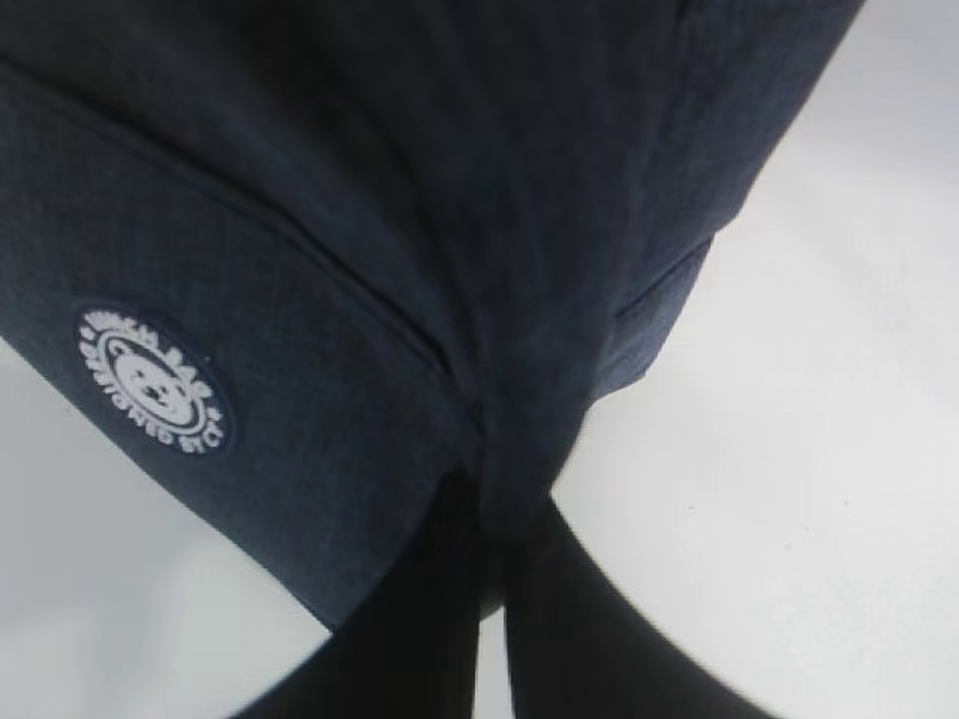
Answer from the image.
* **the bag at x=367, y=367 left/right of gripper:** left
* **Wrist image vertical direction from the tool axis for the white round logo:** up
* **the white round logo left-right relation to gripper:** left
* **Vertical gripper aim correction toward the bag (wrist cam):** up
